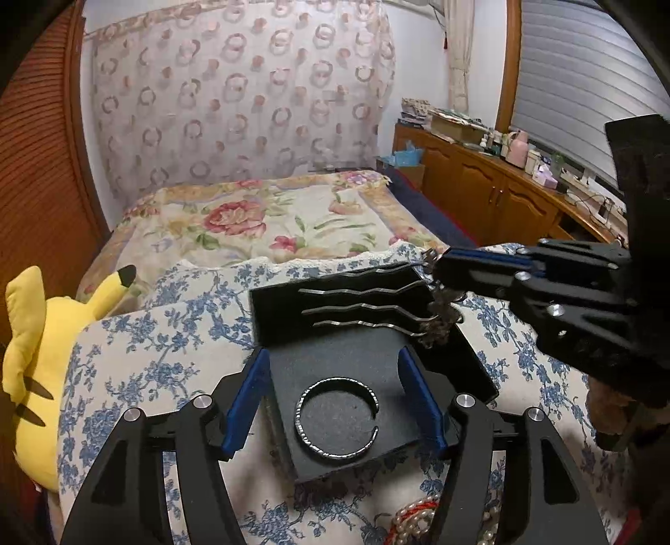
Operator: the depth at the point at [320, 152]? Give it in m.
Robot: roughly 1.845 m
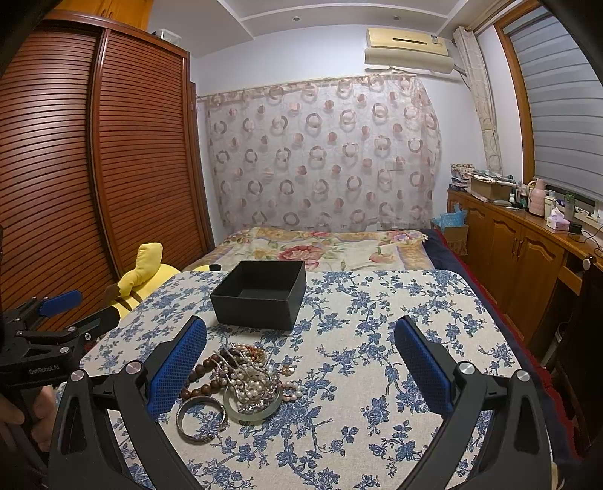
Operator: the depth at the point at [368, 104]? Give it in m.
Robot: roughly 1.760 m
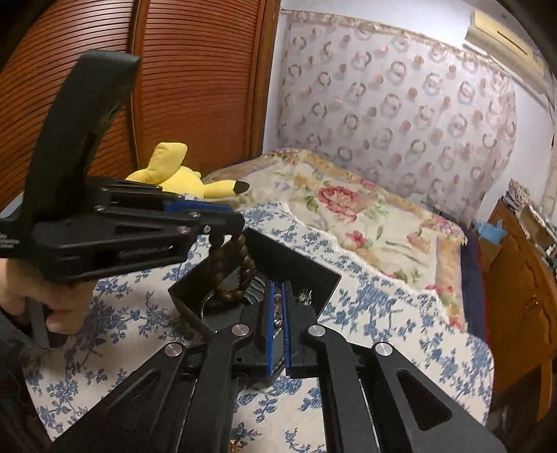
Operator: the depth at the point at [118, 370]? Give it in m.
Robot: roughly 0.149 m
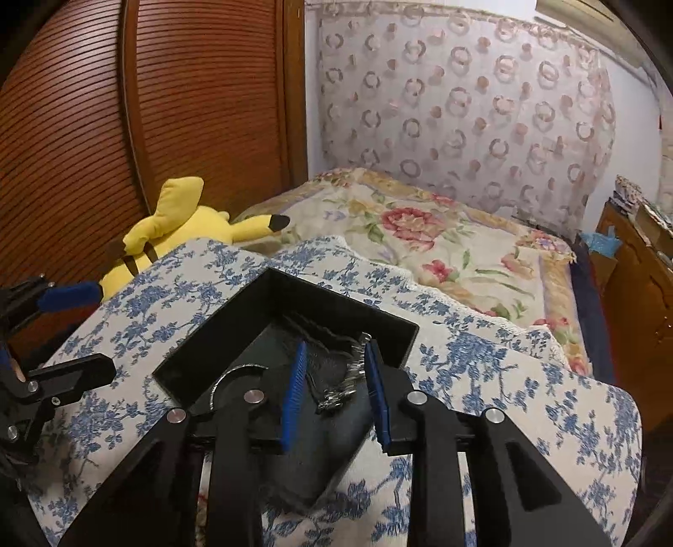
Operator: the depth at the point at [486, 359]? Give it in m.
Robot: roughly 0.196 m
